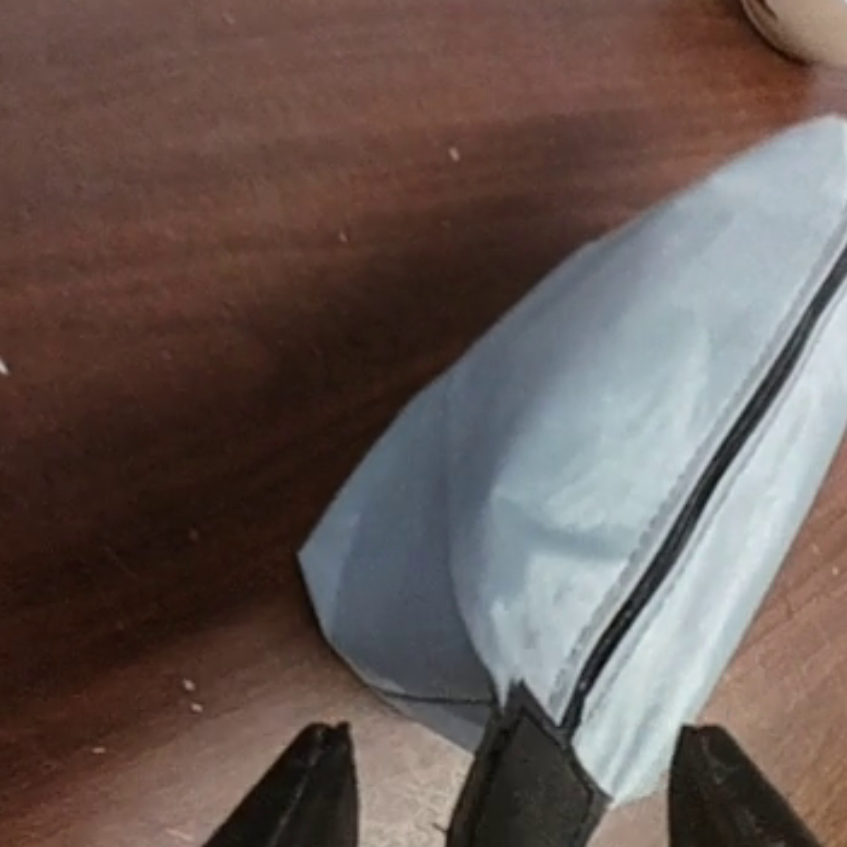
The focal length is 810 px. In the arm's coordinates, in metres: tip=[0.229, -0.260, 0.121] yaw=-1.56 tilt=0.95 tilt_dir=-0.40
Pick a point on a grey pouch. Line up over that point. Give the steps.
Grey pouch: at (558, 539)
Spot straight below the gripper: (484, 760)
Gap right in the picture: about 0.021 m
Gap up in the picture: about 0.036 m
Picture right, in the arm's axes = (cos(yaw), sin(yaw)) = (cos(-1.56), sin(-1.56)) = (0.011, -1.000)
Picture up, in the arm's axes = (-sin(yaw), cos(yaw)) = (1.000, 0.011)
Move = gap right * picture right + gap up * picture up = 0.021 * (0.011, -1.000) + 0.036 * (1.000, 0.011) = (0.036, -0.021) m
Goal = tip + move = (0.229, -0.260) + (0.036, -0.021) = (0.265, -0.281) m
Length of the move = sqrt(0.036^2 + (-0.021)^2) = 0.042 m
Already lined up (within 0.02 m)? 0.042 >= 0.02, so no
